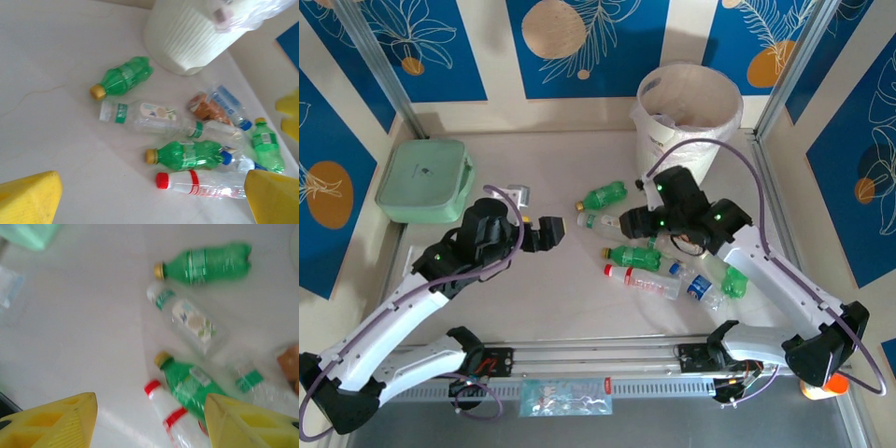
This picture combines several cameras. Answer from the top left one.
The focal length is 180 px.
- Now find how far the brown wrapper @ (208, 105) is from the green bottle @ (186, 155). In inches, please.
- 5.9 inches
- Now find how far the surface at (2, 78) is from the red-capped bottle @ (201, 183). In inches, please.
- 16.4 inches
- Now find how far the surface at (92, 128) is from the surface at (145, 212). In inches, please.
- 7.3 inches
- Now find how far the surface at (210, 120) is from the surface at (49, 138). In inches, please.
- 13.8 inches
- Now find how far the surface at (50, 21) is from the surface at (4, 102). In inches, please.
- 9.0 inches
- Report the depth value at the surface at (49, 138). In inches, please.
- 12.5 inches
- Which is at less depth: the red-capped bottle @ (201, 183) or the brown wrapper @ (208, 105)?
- the red-capped bottle
